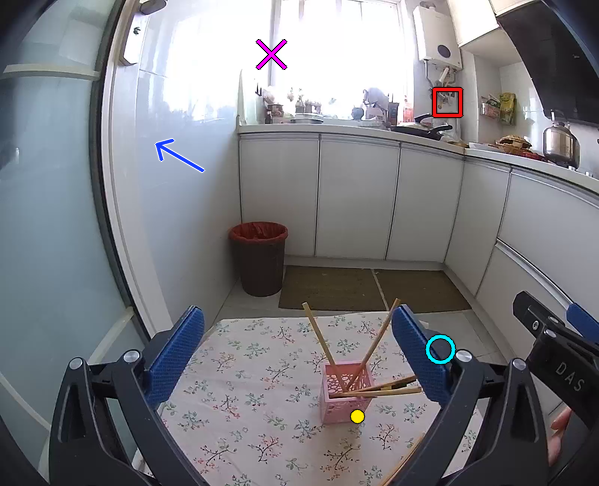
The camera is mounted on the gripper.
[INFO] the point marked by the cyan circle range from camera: 68 millimetres
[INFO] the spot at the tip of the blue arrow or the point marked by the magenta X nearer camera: The spot at the tip of the blue arrow
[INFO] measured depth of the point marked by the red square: 1253 millimetres
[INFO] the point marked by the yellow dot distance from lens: 301 millimetres
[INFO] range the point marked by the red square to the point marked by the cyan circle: 1963 millimetres
